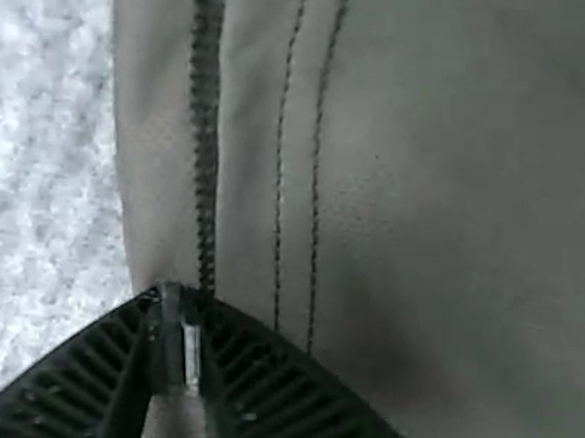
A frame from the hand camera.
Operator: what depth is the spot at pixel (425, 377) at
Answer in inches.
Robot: 5 in
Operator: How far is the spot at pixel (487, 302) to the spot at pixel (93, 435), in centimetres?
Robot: 7 cm
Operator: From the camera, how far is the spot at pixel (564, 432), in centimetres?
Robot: 13 cm
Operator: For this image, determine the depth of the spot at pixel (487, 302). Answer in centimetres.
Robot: 13 cm
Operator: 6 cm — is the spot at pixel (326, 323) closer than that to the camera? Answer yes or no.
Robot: no
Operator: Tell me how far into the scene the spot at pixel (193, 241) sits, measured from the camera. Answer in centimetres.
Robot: 12 cm
